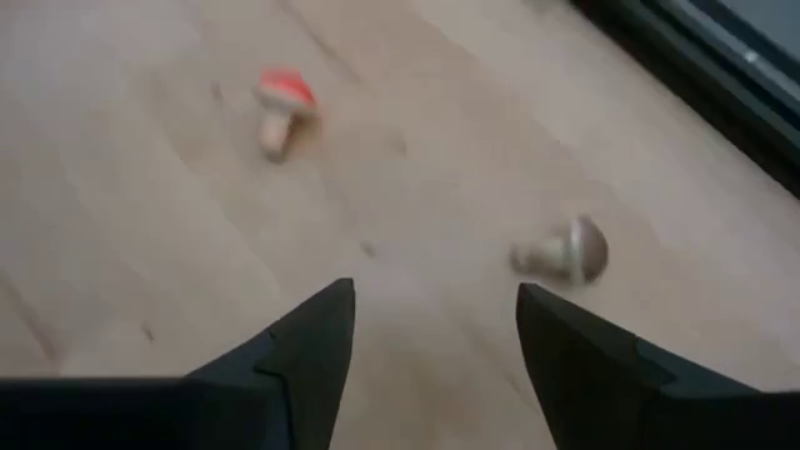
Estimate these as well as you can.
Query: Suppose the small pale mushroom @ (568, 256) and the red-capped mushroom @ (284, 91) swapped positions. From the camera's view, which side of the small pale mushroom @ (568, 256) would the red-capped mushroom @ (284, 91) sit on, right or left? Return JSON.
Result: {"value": "right"}
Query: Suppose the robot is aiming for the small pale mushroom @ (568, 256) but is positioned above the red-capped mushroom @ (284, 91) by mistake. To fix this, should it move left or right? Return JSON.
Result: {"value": "right"}
